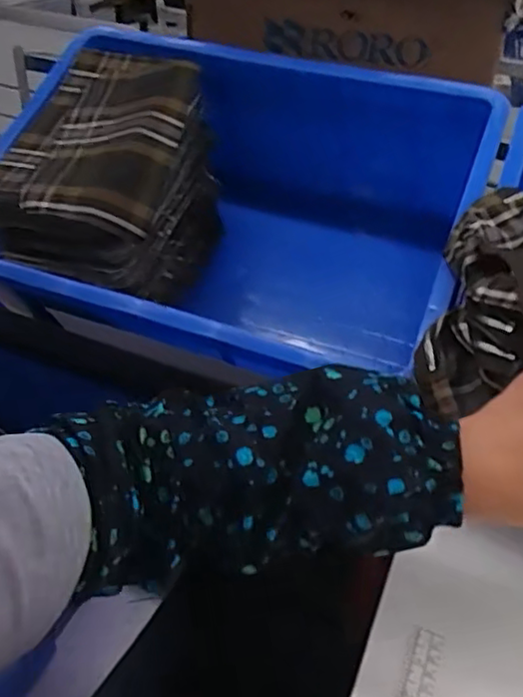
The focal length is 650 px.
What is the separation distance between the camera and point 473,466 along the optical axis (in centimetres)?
35.9

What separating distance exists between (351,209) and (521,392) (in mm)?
470

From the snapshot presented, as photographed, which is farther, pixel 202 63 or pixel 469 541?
pixel 202 63

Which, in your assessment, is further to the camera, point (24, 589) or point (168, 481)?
point (168, 481)

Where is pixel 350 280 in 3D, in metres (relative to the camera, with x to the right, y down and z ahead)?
(0.110, -0.084, 0.794)

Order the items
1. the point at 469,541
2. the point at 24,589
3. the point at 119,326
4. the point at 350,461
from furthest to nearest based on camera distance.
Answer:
1. the point at 119,326
2. the point at 469,541
3. the point at 350,461
4. the point at 24,589

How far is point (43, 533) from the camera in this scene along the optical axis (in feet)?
1.035

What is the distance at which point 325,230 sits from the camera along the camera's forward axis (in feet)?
2.695

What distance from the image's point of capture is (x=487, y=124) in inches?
25.81

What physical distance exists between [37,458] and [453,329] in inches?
12.95

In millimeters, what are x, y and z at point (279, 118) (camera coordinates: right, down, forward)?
(21, -264, 734)

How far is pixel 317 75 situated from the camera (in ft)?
2.264

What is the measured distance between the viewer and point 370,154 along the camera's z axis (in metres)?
0.742

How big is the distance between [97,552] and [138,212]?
36.4 centimetres

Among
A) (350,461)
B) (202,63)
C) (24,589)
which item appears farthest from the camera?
(202,63)

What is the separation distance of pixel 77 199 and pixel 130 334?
0.138 meters

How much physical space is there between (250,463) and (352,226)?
20.14 inches

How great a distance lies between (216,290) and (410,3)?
17.11 inches

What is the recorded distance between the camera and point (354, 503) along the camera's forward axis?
0.356 m

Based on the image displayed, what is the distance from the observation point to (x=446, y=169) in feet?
2.384

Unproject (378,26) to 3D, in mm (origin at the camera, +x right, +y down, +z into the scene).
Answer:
(152, -417, 828)

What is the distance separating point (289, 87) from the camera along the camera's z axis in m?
0.705

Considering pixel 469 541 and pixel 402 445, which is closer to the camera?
pixel 402 445
